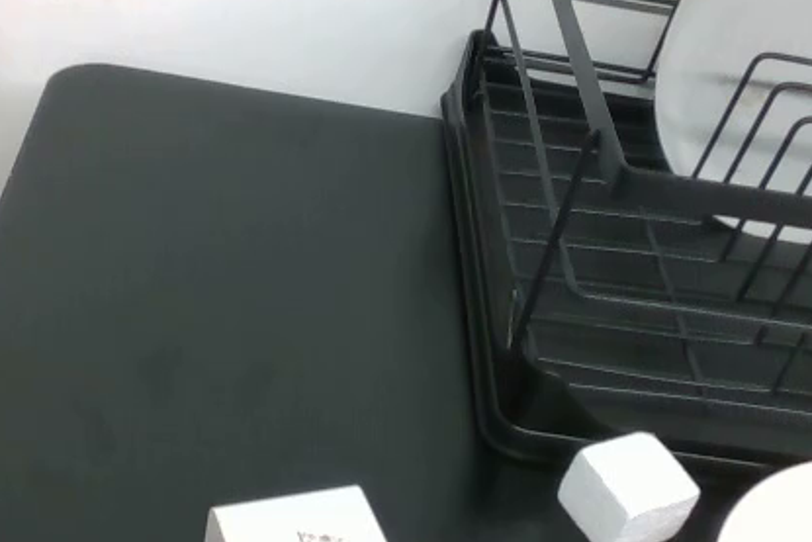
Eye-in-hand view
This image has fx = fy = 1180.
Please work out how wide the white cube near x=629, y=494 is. 4.3 cm.
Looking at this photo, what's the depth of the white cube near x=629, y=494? 42.6 cm.
